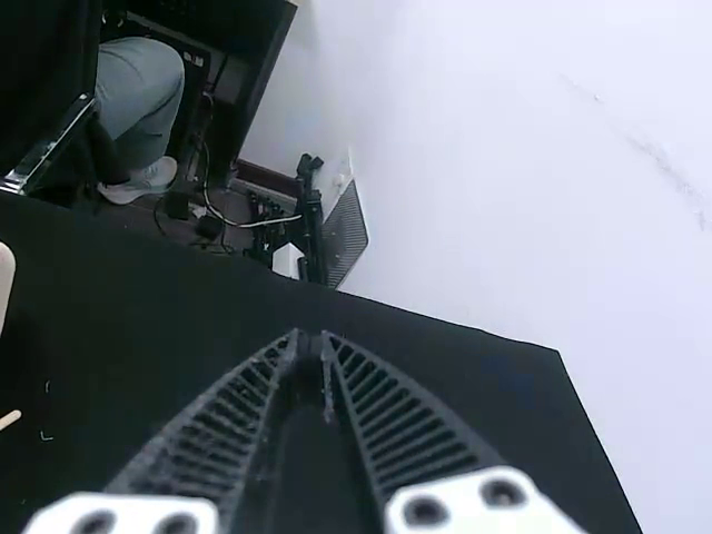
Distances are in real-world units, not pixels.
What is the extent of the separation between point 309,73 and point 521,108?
2.963 feet

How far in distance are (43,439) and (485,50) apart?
1.038 metres

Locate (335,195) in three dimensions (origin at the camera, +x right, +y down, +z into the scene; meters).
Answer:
(-0.046, -0.200, 1.497)

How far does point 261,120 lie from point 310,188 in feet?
1.171

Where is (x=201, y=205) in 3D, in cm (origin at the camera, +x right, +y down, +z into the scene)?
(-48.8, -18.8, 166.0)

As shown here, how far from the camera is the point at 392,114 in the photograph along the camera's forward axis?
132.1 centimetres

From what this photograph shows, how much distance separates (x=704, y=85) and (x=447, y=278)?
1.647 feet

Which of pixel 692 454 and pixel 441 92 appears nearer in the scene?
pixel 692 454

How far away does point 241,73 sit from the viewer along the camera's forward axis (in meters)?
1.608

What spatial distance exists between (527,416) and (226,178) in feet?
4.890

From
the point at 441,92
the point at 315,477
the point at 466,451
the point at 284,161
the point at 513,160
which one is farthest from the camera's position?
the point at 284,161

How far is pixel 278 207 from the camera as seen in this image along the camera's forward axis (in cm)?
175.8

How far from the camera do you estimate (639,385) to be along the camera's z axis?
640 millimetres

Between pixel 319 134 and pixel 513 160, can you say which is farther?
pixel 319 134

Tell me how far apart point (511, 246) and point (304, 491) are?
2.085 ft

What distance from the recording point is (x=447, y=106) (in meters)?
1.127

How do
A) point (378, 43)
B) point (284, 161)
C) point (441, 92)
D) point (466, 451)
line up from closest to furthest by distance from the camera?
point (466, 451)
point (441, 92)
point (378, 43)
point (284, 161)

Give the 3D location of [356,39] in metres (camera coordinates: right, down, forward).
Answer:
(0.017, -0.662, 1.506)

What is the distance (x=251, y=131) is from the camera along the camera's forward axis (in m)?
1.881

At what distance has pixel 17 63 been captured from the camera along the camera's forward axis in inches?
23.52

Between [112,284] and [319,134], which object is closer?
[112,284]

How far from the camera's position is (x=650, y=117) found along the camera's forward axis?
71.5 centimetres

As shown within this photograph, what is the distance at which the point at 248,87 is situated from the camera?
64.32 inches
